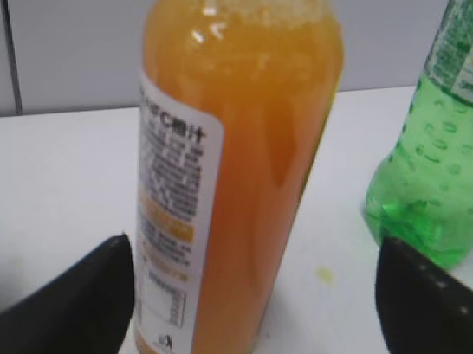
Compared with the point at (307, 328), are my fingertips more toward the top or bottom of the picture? top
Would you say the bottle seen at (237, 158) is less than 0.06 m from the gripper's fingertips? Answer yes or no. yes
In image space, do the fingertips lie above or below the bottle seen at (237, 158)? below
